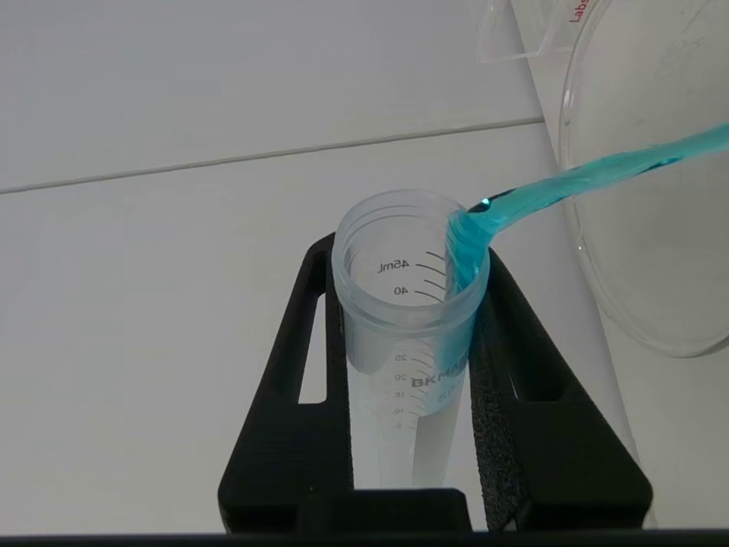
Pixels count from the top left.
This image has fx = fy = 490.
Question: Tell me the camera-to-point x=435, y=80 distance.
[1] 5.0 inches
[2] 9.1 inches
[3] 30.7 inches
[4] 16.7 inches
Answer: [4]

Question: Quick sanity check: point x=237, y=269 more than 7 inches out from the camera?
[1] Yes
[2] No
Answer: [1]

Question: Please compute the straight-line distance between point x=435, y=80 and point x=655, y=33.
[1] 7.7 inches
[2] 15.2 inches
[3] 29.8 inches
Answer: [1]

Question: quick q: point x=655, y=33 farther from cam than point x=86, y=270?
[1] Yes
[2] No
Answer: [2]

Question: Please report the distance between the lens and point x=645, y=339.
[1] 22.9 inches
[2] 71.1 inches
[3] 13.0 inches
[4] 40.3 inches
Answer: [3]

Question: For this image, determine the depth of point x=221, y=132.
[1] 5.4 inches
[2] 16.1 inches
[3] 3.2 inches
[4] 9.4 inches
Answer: [2]

